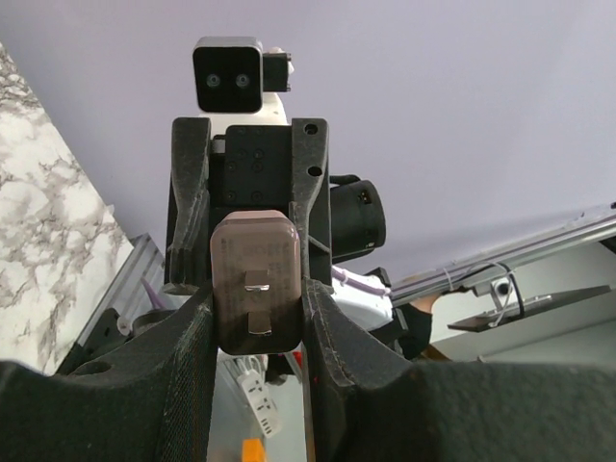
camera-nearest of point <367, 131> and point <289, 231>: point <289, 231>
point <353, 167> → point <367, 131> length: 6.8 cm
point <180, 66> camera depth: 64.4 cm
